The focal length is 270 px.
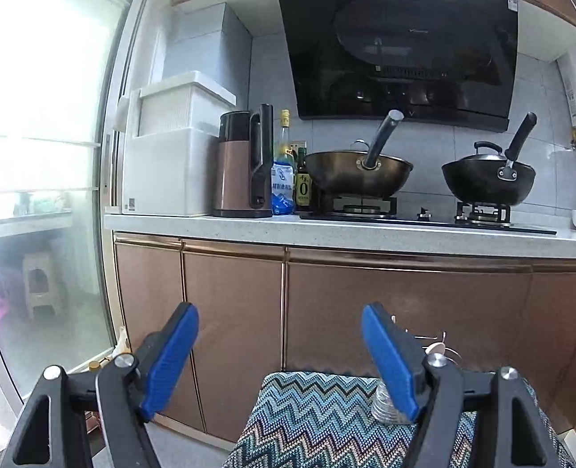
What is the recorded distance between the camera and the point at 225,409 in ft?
2.17

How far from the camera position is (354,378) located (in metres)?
0.53

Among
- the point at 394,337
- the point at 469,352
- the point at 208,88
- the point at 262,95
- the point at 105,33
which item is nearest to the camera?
the point at 394,337

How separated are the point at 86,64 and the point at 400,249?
3.778ft

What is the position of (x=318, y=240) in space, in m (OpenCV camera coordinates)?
(0.058, 0.012, 0.524)

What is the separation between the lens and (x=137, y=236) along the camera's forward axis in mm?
654

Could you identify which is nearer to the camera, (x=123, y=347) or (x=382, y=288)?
(x=382, y=288)

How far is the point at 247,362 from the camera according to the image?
2.015 feet

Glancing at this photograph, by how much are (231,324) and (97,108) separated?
894 millimetres

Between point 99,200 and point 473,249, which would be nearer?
point 473,249

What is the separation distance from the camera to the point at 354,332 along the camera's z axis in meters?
0.54

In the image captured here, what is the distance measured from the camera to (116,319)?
864 millimetres

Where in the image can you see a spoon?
(436, 348)

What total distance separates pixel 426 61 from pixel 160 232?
35.64 inches

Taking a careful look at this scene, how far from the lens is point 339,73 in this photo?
2.799ft

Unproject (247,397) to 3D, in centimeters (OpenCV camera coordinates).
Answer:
(-10.6, 43.6, 63.3)

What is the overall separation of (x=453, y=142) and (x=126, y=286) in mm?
1275

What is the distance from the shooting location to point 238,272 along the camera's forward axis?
58.5 centimetres
